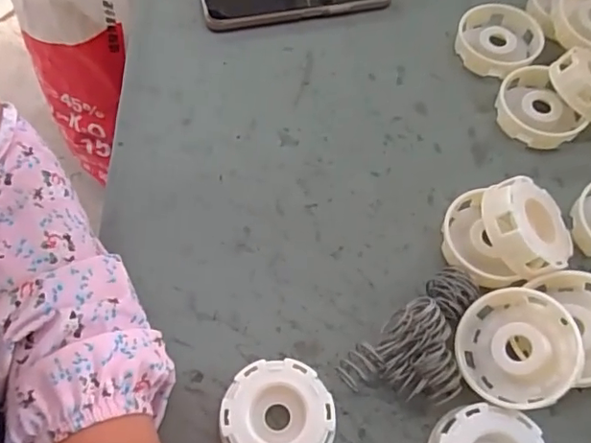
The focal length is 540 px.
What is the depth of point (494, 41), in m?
0.444
